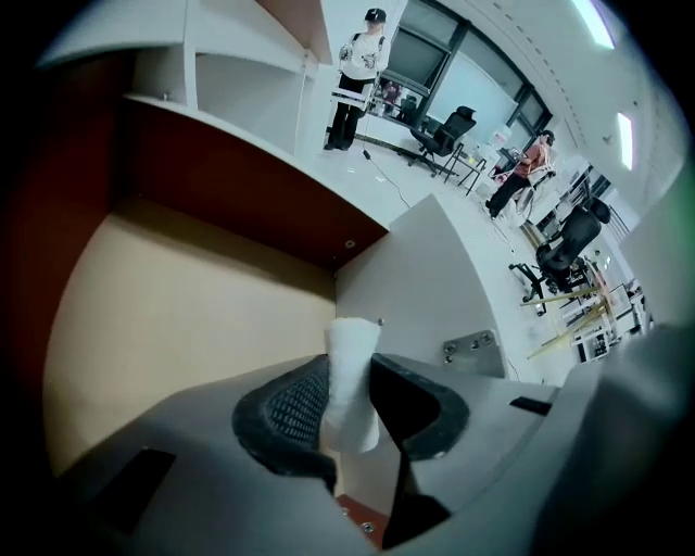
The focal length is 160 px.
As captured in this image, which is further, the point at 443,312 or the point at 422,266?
the point at 422,266

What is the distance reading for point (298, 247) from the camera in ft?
0.681

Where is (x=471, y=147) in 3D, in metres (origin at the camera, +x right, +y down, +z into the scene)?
(1.987, -2.061, 1.857)

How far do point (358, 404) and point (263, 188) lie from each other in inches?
7.69

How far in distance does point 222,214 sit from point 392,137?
3222 millimetres

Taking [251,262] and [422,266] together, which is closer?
[422,266]

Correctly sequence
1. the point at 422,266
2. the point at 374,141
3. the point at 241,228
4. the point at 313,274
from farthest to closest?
the point at 374,141 > the point at 313,274 > the point at 241,228 > the point at 422,266

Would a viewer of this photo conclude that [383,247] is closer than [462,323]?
No

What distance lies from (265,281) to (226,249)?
6.2 centimetres

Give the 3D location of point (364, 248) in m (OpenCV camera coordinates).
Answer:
(0.021, -0.035, 0.212)

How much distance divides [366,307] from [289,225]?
130 millimetres

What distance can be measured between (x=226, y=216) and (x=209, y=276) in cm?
6.9

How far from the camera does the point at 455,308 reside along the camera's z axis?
11.0cm

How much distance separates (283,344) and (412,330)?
13.8cm

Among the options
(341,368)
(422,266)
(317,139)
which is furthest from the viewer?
(317,139)

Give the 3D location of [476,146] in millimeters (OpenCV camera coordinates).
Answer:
(2113, -2135, 1869)

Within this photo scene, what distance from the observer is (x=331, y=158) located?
1.578 metres

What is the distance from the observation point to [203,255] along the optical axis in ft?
0.486

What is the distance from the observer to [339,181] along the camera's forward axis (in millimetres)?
1326

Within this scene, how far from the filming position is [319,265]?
0.242 meters

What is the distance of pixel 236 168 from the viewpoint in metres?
0.112

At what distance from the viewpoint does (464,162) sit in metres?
1.930

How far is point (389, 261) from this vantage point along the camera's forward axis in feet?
0.585
